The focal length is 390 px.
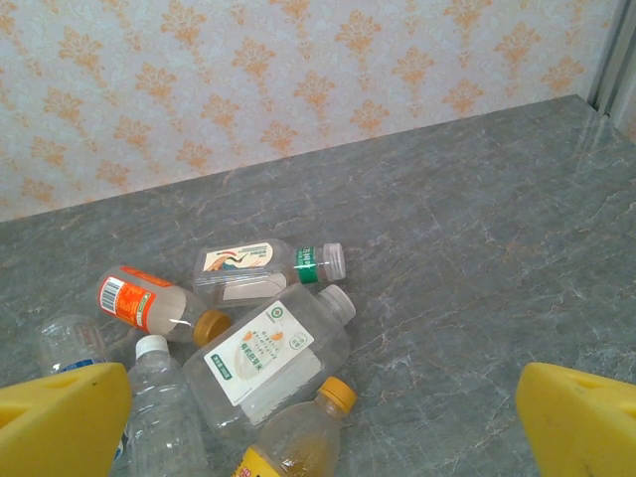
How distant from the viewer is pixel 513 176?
1.633 feet

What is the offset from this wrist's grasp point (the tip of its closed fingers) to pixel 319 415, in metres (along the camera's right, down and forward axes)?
(-0.002, 0.108, 0.214)

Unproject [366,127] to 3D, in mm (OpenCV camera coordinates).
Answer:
(69, -168, 607)

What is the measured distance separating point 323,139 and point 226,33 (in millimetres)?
205

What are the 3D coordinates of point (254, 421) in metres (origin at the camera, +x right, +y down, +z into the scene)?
(-0.055, 0.153, 0.317)

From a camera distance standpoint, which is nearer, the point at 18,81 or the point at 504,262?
the point at 504,262

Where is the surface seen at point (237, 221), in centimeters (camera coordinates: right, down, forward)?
(-12.0, -2.0, 55.0)

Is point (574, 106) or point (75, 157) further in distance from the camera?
point (75, 157)

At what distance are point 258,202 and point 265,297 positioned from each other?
186 mm

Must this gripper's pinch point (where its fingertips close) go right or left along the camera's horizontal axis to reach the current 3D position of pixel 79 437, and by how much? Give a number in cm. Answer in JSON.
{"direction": "left", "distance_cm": 4.8}

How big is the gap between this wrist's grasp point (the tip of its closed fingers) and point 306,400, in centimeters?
27.9

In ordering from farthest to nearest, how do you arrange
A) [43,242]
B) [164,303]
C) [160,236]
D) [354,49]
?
[43,242] > [160,236] > [354,49] > [164,303]

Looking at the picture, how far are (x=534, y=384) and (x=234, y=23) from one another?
52.7 centimetres

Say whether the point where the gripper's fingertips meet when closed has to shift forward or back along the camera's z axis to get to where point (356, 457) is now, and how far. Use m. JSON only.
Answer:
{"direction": "forward", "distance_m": 0.227}

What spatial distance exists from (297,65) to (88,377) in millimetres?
522

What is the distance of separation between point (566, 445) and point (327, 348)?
0.904ft

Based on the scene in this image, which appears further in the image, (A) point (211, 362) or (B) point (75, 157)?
(B) point (75, 157)

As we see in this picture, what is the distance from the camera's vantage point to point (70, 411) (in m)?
0.07

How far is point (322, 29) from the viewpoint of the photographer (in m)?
0.50

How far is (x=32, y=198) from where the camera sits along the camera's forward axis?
66.3 centimetres

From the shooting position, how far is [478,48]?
530 mm

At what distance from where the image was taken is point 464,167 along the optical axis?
0.53m

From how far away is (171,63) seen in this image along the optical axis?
51.9cm

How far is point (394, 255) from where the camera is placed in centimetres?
45.2

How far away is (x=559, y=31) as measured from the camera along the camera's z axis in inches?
20.46

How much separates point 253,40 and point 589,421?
54.0cm

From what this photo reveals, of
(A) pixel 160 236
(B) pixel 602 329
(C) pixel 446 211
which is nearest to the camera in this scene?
(B) pixel 602 329
